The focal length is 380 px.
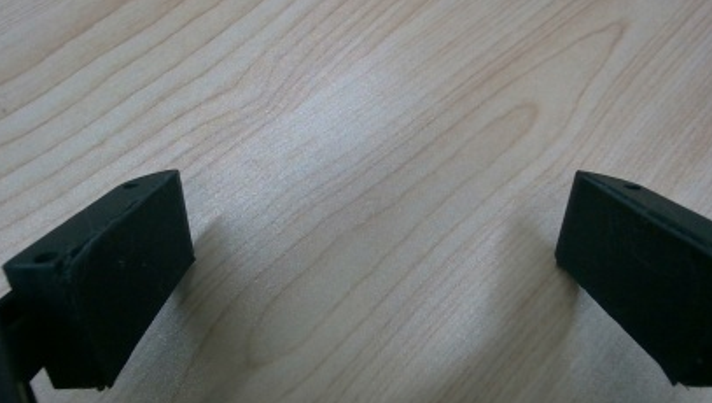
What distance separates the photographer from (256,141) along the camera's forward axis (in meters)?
0.11

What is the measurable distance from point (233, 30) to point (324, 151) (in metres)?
0.05

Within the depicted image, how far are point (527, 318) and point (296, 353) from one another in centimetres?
5.5

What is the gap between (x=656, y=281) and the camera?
0.205 feet

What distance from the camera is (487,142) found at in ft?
0.36

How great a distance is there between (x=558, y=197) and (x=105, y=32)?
0.480ft

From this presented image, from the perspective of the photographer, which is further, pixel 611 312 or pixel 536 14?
pixel 536 14

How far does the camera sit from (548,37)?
12.3cm

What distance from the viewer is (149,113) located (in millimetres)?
109

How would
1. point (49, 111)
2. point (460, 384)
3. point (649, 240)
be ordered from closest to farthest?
point (649, 240) → point (460, 384) → point (49, 111)

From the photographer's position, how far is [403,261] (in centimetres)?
9.5

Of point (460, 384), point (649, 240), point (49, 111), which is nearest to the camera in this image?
point (649, 240)

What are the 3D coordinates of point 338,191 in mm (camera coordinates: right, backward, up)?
(-5, -102, 3)

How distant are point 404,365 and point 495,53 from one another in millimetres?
97

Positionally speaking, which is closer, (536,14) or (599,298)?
(599,298)

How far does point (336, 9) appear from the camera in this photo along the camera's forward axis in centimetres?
12.6

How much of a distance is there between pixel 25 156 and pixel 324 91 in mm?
86

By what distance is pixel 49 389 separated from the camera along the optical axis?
0.08 m

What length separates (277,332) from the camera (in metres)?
0.09

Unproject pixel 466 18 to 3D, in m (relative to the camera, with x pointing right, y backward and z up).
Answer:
(0.036, -0.126, 0.061)

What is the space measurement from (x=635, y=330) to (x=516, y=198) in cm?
4.3

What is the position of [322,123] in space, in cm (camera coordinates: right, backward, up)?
(-1.0, -10.9, 2.2)
